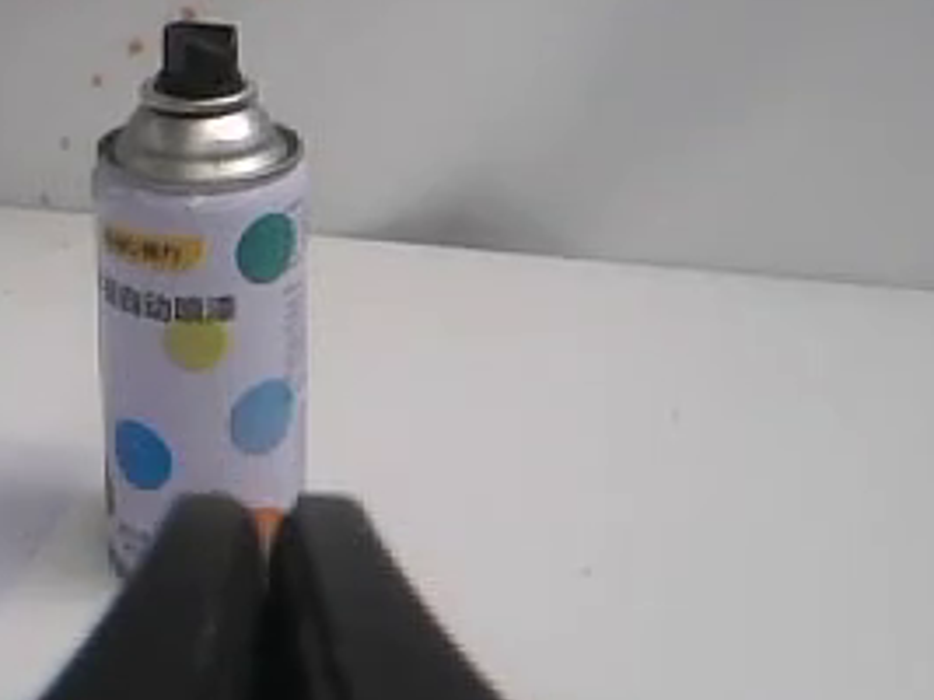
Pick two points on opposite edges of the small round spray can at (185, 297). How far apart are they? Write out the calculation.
Physical size ≈ 5.6 cm
Edges: (99, 297), (302, 297)
Size in the image = 302 - 99 = 203 px
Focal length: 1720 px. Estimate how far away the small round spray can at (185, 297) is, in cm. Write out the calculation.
Depth = focal length × physical size / size in the image = 1720 × 5.6 / 203 = 47.4 cm
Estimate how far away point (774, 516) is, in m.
0.55
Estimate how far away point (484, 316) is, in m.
0.69
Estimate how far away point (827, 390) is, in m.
0.63
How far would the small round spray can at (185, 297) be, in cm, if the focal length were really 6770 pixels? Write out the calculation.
Depth = focal length × physical size / size in the image = 6770 × 5.6 / 203 = 186.8 cm
